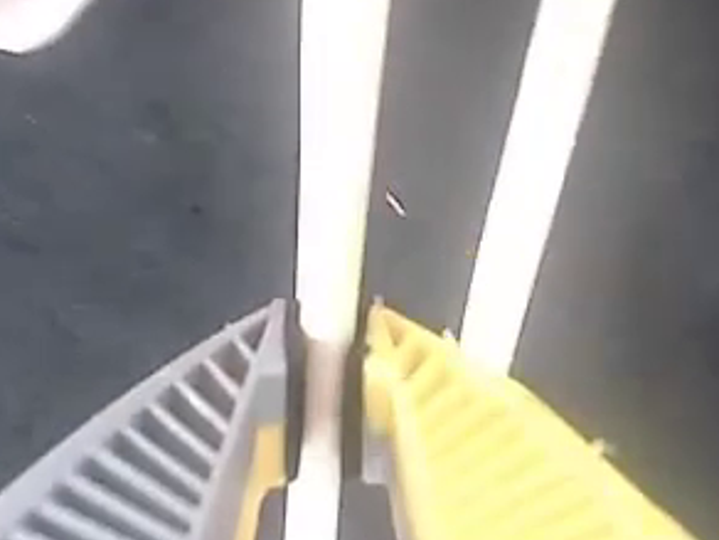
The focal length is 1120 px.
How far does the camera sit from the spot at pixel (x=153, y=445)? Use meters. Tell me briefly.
From where the picture was taken, the spot at pixel (x=153, y=445) is about 0.104 meters away.

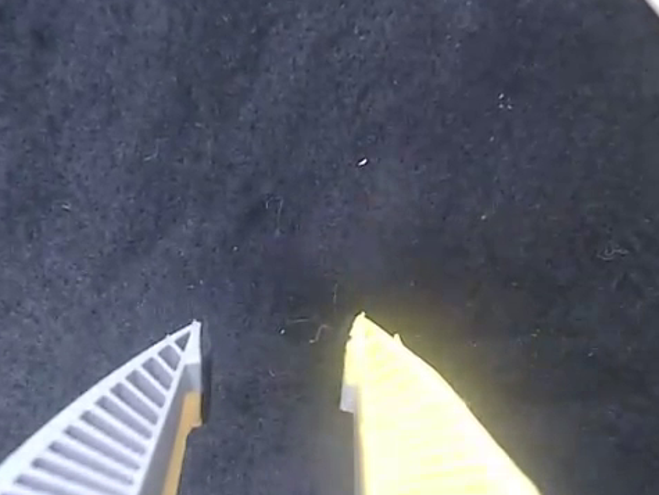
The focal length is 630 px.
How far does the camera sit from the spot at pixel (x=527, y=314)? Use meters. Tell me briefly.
From where the picture was taken, the spot at pixel (x=527, y=314) is about 0.157 meters away.

